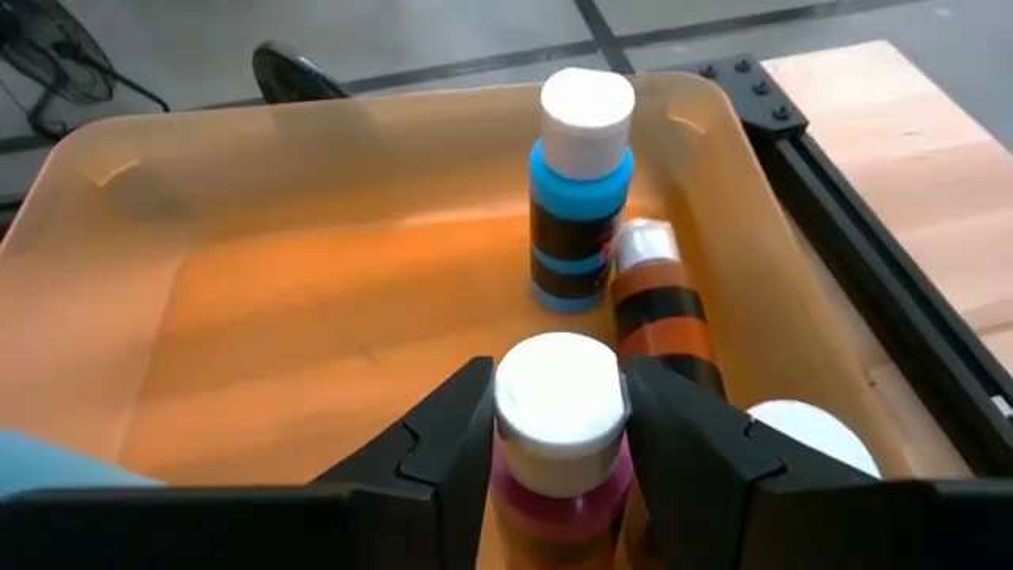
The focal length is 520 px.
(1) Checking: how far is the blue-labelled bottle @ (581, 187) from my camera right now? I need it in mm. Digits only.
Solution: 161
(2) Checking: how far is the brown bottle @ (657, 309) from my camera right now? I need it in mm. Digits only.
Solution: 189
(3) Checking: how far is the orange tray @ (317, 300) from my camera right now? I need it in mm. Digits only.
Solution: 235
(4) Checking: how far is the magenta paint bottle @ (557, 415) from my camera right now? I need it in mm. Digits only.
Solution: 91
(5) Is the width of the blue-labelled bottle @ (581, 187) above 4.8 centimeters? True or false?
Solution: false
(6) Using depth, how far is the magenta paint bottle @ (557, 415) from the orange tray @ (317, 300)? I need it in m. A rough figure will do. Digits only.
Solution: 0.18
